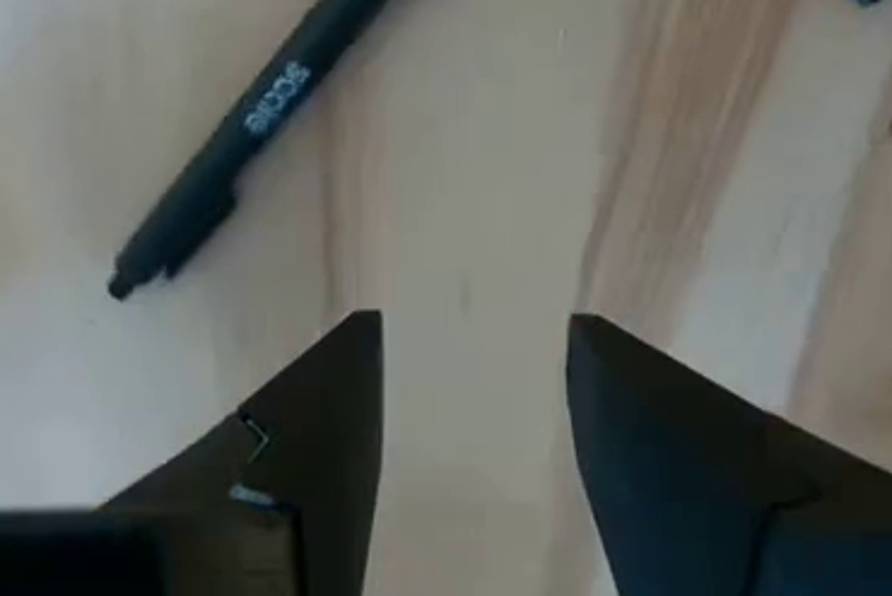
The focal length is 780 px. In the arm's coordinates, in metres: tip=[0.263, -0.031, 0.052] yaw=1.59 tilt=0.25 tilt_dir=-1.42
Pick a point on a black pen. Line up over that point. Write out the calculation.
Black pen: at (196, 203)
Going straight down, the gripper lands at: (530, 181)
Offset right in the image ~ -0.078 m
Offset up in the image ~ -0.010 m
Image right, in the arm's axes = (cos(yaw), sin(yaw)) = (cos(1.59), sin(1.59)) = (-0.019, 1.000)
Image up, in the arm's axes = (-sin(yaw), cos(yaw)) = (-1.000, -0.019)
Move = offset right * image right + offset up * image up = -0.078 * (-0.019, 1.000) + (-0.010) * (-1.000, -0.019) = (0.011, -0.078) m
Target = tip + move = (0.263, -0.031) + (0.011, -0.078) = (0.274, -0.109) m
Distance to move = sqrt(0.011**2 + (-0.078)**2) = 0.079 m
Lined up already (within 0.02 m)? 0.079 >= 0.02, so no
